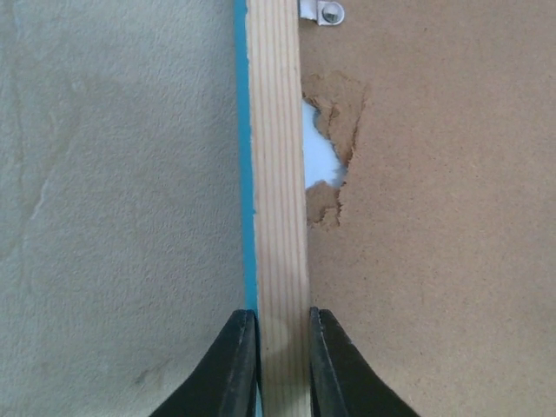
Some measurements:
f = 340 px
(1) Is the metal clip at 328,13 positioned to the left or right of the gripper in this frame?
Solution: right
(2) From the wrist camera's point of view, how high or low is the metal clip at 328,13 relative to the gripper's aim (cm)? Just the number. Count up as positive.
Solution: 8.2
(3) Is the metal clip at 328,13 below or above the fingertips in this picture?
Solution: above
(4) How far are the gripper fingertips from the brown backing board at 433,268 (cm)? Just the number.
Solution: 5.4
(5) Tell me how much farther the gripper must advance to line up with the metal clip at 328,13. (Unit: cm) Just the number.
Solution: 5.3
